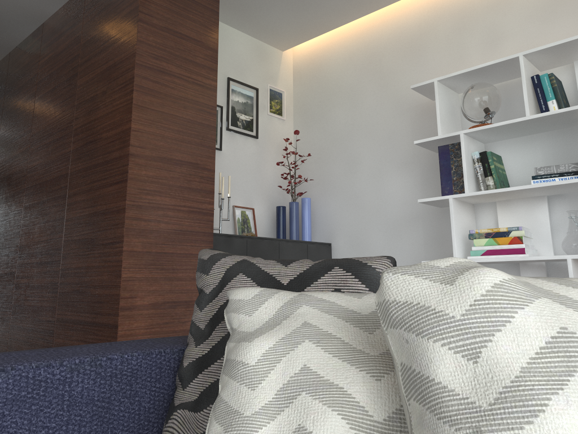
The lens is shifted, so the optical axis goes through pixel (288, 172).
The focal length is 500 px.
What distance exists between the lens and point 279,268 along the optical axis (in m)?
0.95

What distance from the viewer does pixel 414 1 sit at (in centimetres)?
356

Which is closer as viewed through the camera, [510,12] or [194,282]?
[194,282]

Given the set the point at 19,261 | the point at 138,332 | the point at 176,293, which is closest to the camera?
the point at 138,332

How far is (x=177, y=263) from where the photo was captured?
264 cm

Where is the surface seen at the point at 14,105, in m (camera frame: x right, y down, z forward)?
(-2.14, -0.52, 3.90)

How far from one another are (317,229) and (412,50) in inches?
58.7

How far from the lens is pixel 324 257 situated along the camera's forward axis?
11.8 ft

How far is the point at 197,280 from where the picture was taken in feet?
3.30

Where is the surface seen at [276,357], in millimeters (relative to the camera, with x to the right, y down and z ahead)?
(-17, 247, 664)

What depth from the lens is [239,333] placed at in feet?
2.44

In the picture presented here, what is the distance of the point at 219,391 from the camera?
69 centimetres

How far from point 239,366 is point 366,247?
115 inches

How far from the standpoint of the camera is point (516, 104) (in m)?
2.95

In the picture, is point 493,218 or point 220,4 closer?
point 493,218

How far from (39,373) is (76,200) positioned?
2280 mm

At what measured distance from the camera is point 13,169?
12.1 feet

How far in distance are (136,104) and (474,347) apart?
239 centimetres

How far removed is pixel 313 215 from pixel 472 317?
3.37m

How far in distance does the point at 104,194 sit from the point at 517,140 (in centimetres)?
235

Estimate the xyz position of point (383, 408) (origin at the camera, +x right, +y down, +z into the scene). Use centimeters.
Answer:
(11, 28, 58)

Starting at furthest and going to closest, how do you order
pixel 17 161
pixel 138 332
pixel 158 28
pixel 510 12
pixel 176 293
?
1. pixel 17 161
2. pixel 510 12
3. pixel 158 28
4. pixel 176 293
5. pixel 138 332

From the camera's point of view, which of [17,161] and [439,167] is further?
[17,161]
